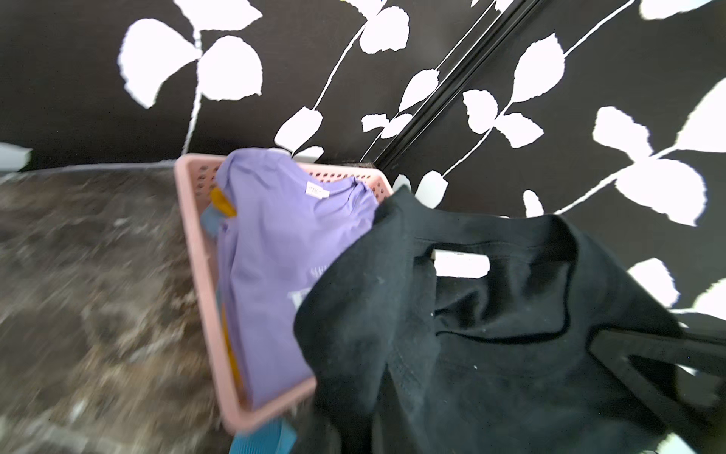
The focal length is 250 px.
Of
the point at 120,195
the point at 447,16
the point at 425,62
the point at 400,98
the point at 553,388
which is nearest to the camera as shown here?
the point at 553,388

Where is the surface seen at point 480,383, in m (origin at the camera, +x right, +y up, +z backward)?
(0.068, -0.084, -0.140)

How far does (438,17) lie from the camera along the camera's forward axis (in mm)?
391

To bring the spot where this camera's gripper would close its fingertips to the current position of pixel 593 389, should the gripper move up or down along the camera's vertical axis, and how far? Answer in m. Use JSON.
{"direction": "down", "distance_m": 0.037}

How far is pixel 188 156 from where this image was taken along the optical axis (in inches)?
10.96

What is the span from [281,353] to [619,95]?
0.60 m

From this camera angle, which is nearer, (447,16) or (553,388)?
(553,388)

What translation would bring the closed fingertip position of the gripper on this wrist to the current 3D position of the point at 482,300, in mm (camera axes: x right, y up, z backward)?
(72, 8, -49)

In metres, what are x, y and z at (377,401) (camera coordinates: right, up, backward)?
(0.006, -0.046, -0.068)

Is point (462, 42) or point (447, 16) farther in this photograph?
point (462, 42)

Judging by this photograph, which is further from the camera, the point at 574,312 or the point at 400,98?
the point at 400,98

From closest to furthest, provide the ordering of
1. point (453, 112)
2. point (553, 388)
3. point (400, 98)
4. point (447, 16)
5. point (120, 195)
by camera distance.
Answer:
point (553, 388) < point (120, 195) < point (447, 16) < point (400, 98) < point (453, 112)

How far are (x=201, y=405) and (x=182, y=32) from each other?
344 mm

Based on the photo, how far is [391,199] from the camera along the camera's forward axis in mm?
134

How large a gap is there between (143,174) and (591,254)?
0.45 meters

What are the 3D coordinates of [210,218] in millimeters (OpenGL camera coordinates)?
(-182, 2, -317)

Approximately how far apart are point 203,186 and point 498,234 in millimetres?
321

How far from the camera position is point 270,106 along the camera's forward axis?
382 mm

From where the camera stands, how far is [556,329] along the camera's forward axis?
0.14 meters

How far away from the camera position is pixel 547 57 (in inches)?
17.69

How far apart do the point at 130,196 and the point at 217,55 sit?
18.6cm

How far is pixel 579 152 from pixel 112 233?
68.5 centimetres

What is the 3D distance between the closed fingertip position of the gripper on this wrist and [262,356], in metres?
0.18

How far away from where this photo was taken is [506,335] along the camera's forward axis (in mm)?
143

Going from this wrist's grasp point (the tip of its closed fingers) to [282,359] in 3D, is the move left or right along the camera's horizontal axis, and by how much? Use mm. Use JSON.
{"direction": "left", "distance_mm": 70}

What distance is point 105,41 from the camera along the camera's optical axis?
9.04 inches

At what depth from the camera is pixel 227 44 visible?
0.922ft
